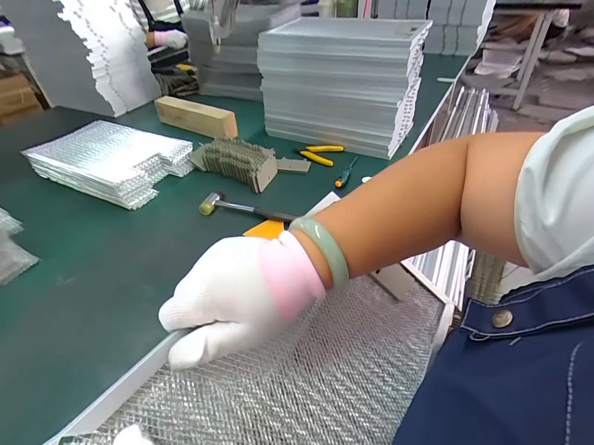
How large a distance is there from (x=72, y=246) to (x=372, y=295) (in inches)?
20.46

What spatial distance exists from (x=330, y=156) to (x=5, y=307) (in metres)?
0.637

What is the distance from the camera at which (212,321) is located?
9.43 inches

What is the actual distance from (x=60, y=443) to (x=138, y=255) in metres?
0.398

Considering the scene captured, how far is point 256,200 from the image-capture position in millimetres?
722

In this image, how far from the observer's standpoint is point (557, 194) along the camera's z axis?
0.211m

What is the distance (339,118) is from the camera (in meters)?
0.716

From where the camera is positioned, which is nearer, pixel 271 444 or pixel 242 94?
pixel 271 444

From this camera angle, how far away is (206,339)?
0.230m

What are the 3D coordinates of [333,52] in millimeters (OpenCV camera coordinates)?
(73, -335, 642)

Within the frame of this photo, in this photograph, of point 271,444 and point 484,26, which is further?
point 484,26

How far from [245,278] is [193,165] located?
0.547 m

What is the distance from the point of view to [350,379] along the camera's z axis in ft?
0.984

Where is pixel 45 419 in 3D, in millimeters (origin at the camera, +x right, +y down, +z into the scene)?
(-288, 226, 374)

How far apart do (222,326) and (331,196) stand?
22.1cm

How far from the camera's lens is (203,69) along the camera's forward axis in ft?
3.754

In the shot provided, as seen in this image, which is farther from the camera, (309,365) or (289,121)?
(289,121)

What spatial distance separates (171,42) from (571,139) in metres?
1.620

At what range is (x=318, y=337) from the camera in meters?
0.305

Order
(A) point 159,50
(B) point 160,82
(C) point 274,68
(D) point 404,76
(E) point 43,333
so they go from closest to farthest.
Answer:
(E) point 43,333, (D) point 404,76, (C) point 274,68, (B) point 160,82, (A) point 159,50

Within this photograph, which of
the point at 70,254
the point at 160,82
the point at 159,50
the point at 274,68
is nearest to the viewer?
the point at 70,254

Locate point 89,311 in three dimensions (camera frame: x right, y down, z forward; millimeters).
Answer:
(-315, 134, 495)

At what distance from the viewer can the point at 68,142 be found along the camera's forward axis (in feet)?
2.533
